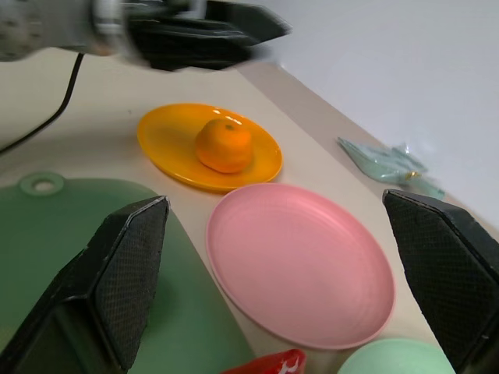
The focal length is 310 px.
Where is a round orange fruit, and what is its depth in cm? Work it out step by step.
Location: (224, 143)
Endpoints: (195, 146), (253, 146)
Size in pixels = 253 − 195 = 58 px
Physical size ≈ 7.4 cm
Distance from the camera = focal length × physical size ÷ size in pixels = 310 × 7.4 ÷ 58 = 39.6 cm
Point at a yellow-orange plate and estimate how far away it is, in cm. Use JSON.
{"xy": [168, 140], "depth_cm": 41.4}
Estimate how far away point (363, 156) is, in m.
0.55
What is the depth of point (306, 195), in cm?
39.3
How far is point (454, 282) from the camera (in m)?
0.07
